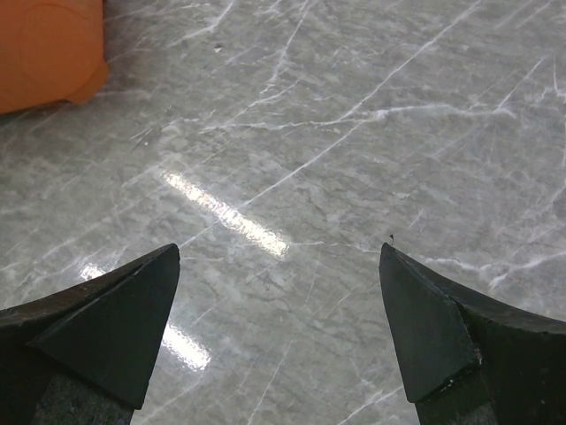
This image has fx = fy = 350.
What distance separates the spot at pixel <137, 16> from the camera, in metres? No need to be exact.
approximately 0.50 m

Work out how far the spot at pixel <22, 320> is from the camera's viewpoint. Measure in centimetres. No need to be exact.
approximately 7 cm

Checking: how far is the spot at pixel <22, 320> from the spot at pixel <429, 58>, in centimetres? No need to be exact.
approximately 47 cm

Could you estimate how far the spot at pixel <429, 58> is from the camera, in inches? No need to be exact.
approximately 17 in

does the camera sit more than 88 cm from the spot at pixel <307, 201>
no

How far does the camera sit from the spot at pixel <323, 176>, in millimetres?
approximately 387 mm

